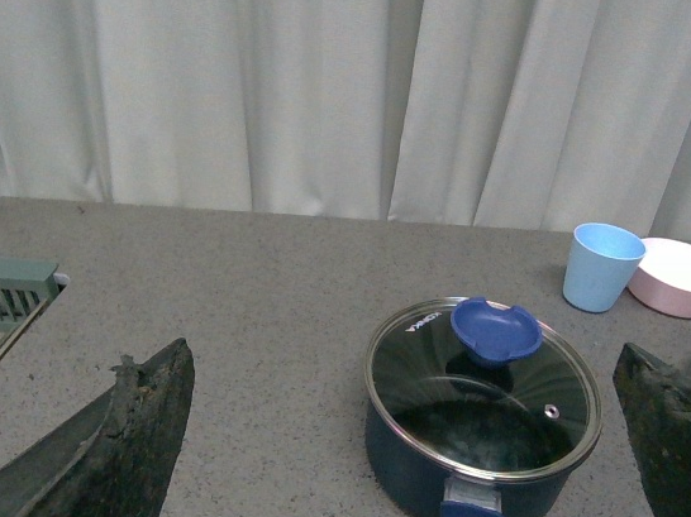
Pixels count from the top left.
How far apart are point (339,77) and point (534,287) in real space, point to point, in centimeters?
Roughly 35.1 centimetres.
Need depth of point (534,287) from the camera. (in centimeters)
Roughly 61.4 centimetres.
Give me the depth of point (14,478). (in centimeters)
Roughly 6.4 centimetres.
If I'm looking through this camera, how far away is point (484,480), in centimeters?
Roughly 29.6 centimetres.
Point (251,444) — depth, in centimeters?
Roughly 40.1 centimetres.
